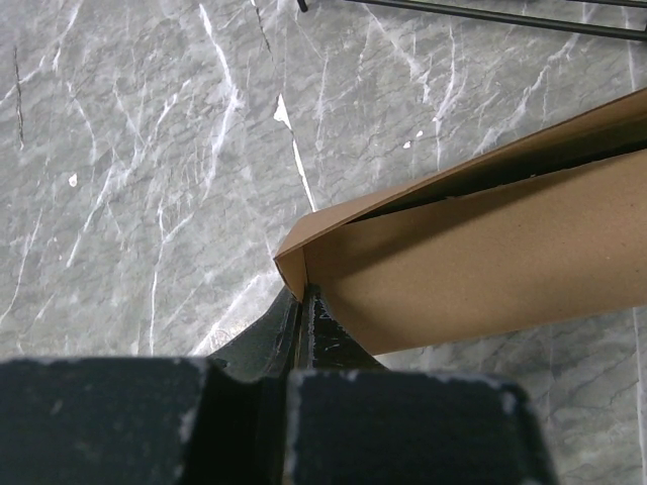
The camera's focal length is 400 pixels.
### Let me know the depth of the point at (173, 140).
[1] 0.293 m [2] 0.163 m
[1] 0.293 m

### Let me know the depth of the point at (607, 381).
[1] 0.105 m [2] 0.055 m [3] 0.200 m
[3] 0.200 m

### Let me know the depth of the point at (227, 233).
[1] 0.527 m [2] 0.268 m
[2] 0.268 m

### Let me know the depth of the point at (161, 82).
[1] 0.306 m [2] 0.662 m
[1] 0.306 m

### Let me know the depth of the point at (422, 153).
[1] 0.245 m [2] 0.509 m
[1] 0.245 m

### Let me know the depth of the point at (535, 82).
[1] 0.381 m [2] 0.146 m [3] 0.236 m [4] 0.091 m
[3] 0.236 m

